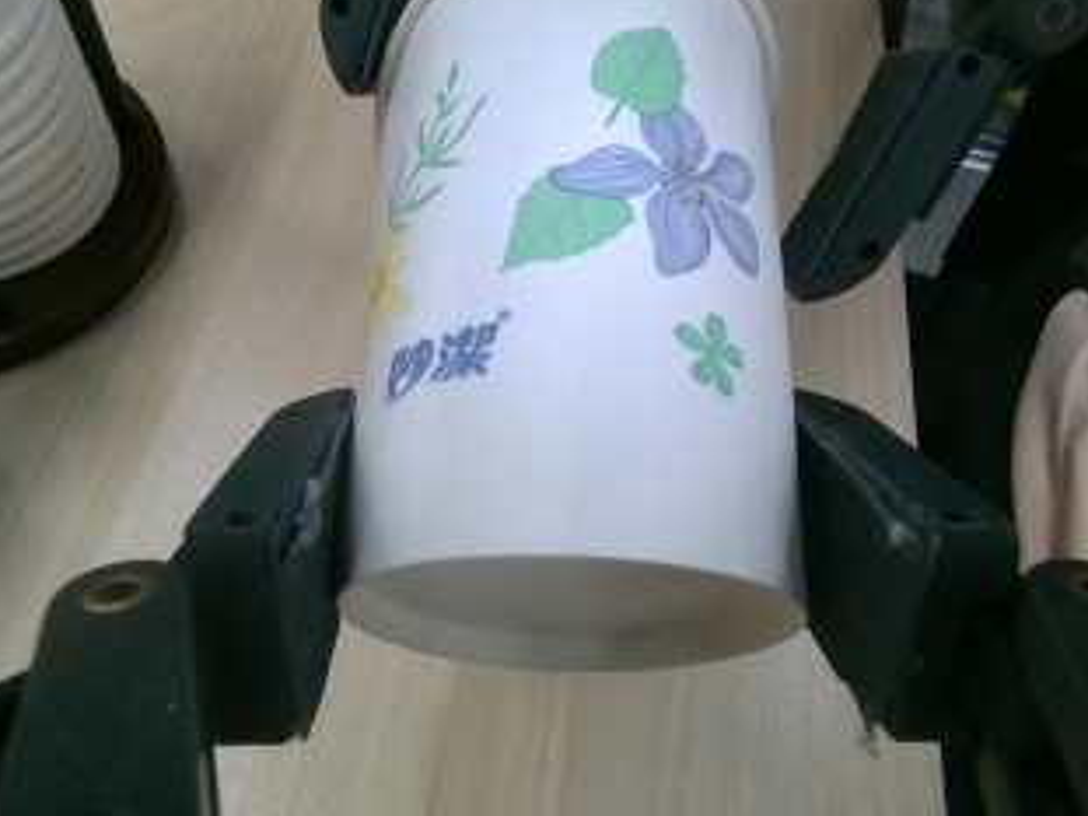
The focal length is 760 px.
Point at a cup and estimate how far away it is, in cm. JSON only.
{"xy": [575, 485], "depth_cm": 6.3}
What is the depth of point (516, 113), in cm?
7.9
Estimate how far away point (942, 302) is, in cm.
30.8
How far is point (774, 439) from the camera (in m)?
0.073
